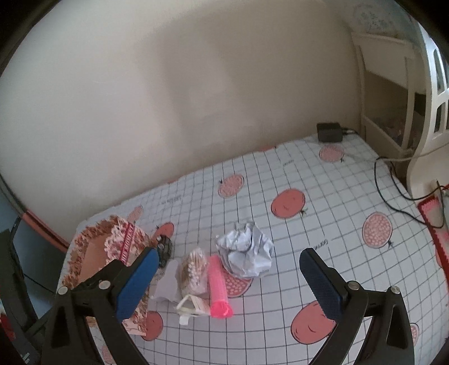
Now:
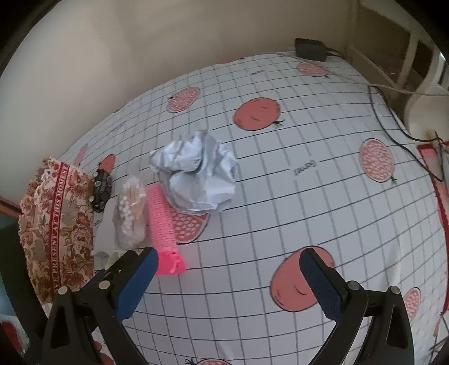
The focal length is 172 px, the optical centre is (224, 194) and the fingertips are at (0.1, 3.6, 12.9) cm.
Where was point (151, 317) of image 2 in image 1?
[197, 348]
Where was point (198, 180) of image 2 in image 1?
[248, 257]
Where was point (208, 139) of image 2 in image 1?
[254, 230]
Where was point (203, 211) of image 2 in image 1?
[250, 277]
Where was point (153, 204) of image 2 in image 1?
[213, 269]
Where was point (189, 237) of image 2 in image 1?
[236, 293]
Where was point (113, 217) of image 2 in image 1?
[176, 274]
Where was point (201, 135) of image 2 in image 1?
[250, 227]
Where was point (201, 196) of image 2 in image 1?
[250, 267]
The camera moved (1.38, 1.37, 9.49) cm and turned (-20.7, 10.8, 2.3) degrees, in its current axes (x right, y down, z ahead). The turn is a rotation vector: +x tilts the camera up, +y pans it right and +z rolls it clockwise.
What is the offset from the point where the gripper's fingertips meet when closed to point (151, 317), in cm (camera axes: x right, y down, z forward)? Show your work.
Same point in image 1: (197, 348)
Lens distortion: too large to triangulate
Depth ≈ 16.6 cm
Right of the camera ≈ -9.5 cm
Down from the camera ≈ 16.0 cm
Offset = (right, down, depth) - fingertips = (-9.5, 16.0, 16.6) - (0.1, 3.6, 12.9) = (-9.6, 12.4, 3.7) cm
Between the fingers? no
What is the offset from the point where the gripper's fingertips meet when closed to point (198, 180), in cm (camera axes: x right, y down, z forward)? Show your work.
Same point in image 1: (248, 257)
Lens distortion: too large to triangulate
Depth ≈ 16.0 cm
Right of the camera = (x - centre x) × depth / focal length = (198 - 224) × 16.0 / 172 = -2.4 cm
Down from the camera = (y - centre y) × depth / focal length = (180 - 194) × 16.0 / 172 = -1.3 cm
Offset = (right, down, depth) - fingertips = (-2.4, -1.3, 16.0) - (0.1, 3.6, 12.9) = (-2.5, -4.9, 3.1) cm
Between the fingers? no
